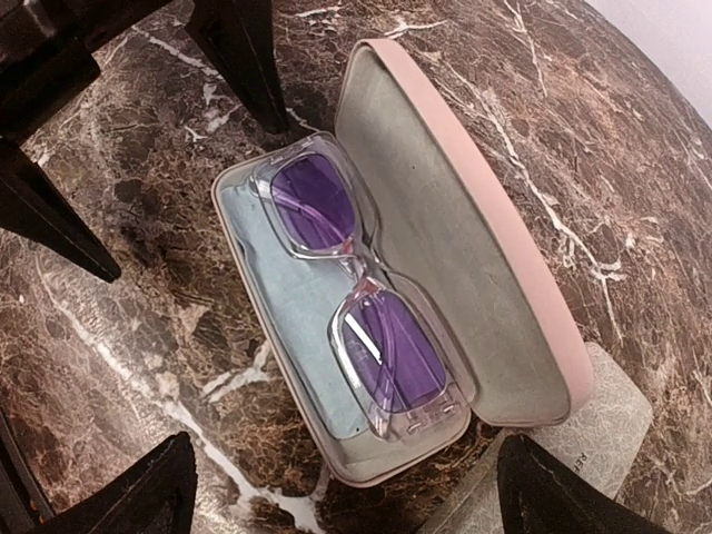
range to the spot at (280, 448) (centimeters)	15.5
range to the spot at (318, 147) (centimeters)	18.2
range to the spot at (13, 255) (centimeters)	16.5
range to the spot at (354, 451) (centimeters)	15.4
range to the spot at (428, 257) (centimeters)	16.3
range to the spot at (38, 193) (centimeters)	10.1
